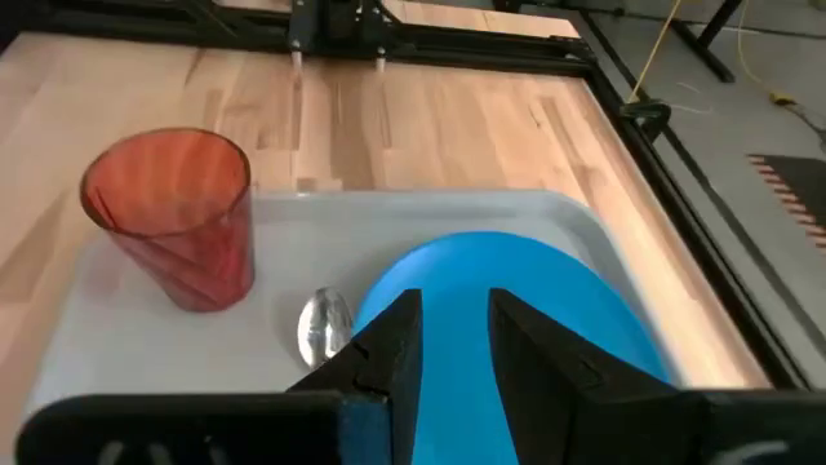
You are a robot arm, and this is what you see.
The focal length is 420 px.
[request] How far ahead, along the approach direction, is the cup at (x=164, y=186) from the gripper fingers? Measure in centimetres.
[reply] 17 centimetres or so.
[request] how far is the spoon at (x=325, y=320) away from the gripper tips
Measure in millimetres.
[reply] 218 millimetres.
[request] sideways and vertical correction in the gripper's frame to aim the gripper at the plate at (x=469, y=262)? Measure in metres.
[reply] The sideways and vertical offset from the gripper's axis to the plate at (x=469, y=262) is 0.03 metres to the right and 0.10 metres down.
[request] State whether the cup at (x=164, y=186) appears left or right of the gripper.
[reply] left
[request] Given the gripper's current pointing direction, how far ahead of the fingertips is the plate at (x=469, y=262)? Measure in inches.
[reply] 9 inches or so.
